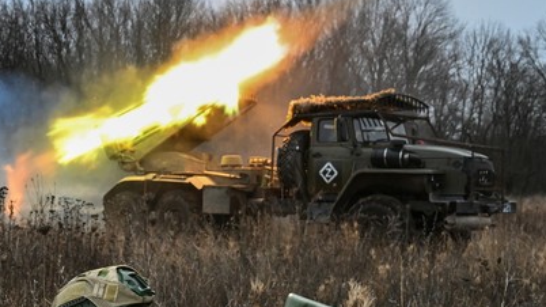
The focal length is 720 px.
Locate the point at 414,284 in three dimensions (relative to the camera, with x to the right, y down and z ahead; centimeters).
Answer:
(123, 114, 620)

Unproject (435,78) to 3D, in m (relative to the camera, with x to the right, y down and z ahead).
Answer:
(9.24, -4.26, 41.74)

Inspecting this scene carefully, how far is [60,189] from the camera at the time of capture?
1528 centimetres

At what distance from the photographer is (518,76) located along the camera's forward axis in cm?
4892

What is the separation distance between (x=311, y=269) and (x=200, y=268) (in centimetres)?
107

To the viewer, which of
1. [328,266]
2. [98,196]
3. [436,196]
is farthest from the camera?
[98,196]

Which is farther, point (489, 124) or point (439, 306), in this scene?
point (489, 124)

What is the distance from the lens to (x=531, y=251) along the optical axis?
28.4 feet

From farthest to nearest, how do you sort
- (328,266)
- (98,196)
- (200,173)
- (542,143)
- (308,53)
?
(542,143) → (308,53) → (98,196) → (200,173) → (328,266)

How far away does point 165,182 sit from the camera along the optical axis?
12.1m

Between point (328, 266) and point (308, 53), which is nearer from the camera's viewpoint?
point (328, 266)

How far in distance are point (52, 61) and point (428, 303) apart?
28.9 metres

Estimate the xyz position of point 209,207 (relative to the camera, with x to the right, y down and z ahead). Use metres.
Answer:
(-1.01, 0.86, 11.35)

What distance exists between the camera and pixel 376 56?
33.1 meters

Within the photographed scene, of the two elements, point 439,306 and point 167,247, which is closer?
point 439,306

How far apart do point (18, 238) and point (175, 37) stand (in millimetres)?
28525

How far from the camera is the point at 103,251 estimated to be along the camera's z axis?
6493 mm

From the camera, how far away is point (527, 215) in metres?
16.3

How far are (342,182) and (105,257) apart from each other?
5.24 m

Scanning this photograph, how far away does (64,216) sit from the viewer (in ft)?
24.4

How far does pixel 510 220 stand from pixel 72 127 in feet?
29.1

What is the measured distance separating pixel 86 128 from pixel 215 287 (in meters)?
8.15

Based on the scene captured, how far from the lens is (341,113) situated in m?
11.1
